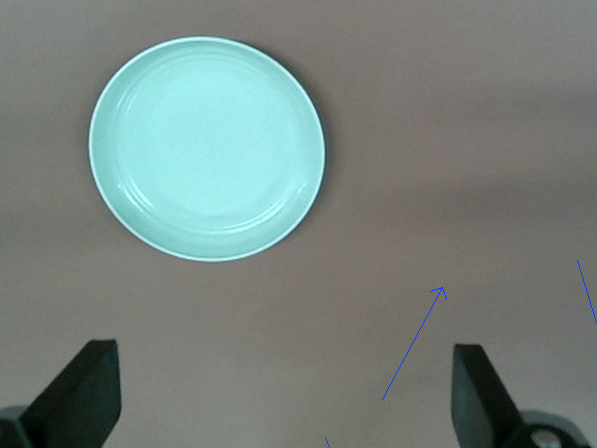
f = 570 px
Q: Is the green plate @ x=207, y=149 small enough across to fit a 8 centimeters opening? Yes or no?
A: no
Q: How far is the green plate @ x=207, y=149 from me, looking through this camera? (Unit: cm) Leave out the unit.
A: 50.2
